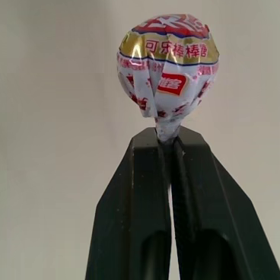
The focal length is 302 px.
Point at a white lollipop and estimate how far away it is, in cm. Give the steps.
Location: (168, 61)
Edge pixels: (130, 99), (212, 37)
Size in the image = sqrt((212 - 130)**2 + (99 - 37)**2) = 103 px
True size ~ 2.7 cm
Distance from the camera = focal length * true size / size in the image = 302 * 2.7 / 103 = 7.9 cm
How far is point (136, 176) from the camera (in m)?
0.070
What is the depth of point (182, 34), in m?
0.076
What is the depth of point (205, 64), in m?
0.076
